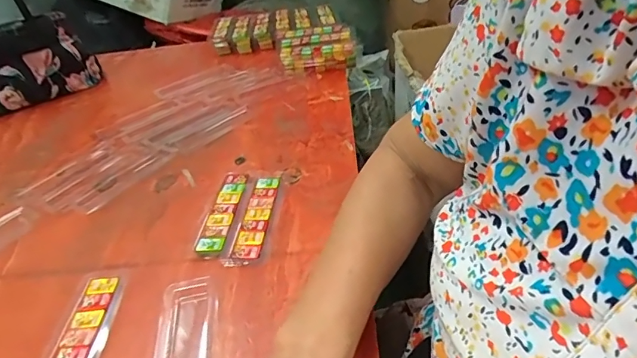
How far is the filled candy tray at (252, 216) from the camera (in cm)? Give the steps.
Edges: (276, 176), (236, 266)
Real span ≈ 10.1 cm
Span in pixels = √((276 − 236)² + (266 − 176)²) = 98 px
Focal length ≈ 440 px
Distance from the camera = focal length × real span ÷ span in pixels = 440 × 10.1 ÷ 98 = 45.3 cm
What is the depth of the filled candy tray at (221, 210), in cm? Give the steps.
Edges: (236, 173), (205, 257)
Real span ≈ 9.4 cm
Span in pixels = √((236 − 205)² + (257 − 173)²) = 90 px
Distance from the camera = focal length × real span ÷ span in pixels = 440 × 9.4 ÷ 90 = 46.0 cm
